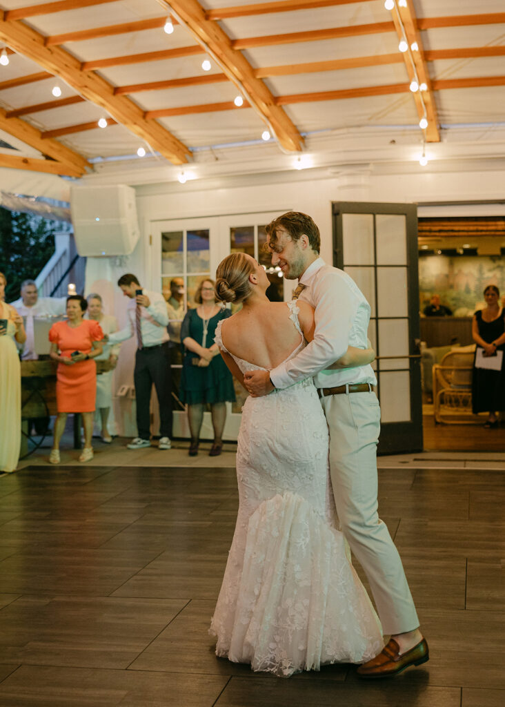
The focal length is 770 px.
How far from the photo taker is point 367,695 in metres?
2.51

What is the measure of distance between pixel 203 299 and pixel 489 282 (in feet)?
27.6

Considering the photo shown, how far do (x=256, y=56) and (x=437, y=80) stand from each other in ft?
4.86

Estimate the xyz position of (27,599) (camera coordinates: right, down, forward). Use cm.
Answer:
(-103, 113, 353)

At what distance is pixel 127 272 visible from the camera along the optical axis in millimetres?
8391

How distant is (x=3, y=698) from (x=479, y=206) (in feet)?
20.6

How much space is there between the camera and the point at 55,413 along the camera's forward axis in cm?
748

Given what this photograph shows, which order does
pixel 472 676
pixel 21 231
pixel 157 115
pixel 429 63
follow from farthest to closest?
pixel 21 231
pixel 157 115
pixel 429 63
pixel 472 676

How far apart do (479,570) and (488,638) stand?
2.73 ft

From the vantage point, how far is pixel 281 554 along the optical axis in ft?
8.80

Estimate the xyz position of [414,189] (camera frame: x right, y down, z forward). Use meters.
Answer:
(1.55, -1.57, 7.38)

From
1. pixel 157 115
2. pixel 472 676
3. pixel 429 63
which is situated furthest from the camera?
pixel 157 115

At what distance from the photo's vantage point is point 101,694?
256 centimetres

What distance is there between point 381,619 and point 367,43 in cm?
445

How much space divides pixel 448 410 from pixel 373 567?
24.5ft

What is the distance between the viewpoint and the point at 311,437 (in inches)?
106

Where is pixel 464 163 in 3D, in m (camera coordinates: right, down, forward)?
(2.00, -1.79, 7.26)

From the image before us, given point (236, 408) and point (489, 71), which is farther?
point (236, 408)

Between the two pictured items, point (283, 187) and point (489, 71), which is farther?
point (283, 187)

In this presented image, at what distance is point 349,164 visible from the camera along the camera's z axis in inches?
289

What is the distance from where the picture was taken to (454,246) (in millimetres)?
14359

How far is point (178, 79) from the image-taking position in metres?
6.52
